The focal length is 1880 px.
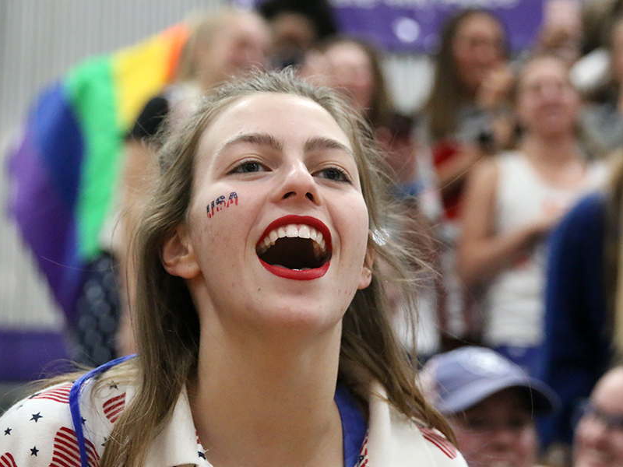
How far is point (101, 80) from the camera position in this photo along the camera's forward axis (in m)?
7.98

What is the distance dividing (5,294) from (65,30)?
4.97ft

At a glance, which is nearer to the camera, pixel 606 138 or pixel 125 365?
pixel 125 365

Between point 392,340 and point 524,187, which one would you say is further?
point 524,187

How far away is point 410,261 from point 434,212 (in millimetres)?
2527

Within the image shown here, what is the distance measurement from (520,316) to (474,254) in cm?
30

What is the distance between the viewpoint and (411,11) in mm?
10134

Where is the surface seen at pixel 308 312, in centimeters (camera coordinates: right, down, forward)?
(0, 14, 325)

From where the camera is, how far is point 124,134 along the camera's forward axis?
21.5 feet

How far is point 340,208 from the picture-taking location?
3504mm

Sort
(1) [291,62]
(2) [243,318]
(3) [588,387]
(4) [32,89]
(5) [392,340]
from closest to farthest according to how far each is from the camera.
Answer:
(2) [243,318] < (5) [392,340] < (3) [588,387] < (1) [291,62] < (4) [32,89]

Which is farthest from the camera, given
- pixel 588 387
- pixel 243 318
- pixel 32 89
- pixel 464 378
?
pixel 32 89

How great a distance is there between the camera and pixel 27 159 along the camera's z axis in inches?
311

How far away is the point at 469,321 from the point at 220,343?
3.79 meters

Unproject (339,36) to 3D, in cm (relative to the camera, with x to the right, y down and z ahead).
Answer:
(12, -87, 827)

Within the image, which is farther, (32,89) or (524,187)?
(32,89)

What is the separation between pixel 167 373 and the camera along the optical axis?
3.59 m

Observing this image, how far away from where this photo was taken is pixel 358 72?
746 cm

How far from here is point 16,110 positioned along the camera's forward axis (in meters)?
10.1

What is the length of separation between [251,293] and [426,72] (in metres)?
7.01

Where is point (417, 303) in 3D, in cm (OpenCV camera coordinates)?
(24, 16, 419)

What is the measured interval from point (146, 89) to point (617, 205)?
2.24 metres

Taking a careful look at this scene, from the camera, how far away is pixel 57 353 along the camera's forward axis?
917cm
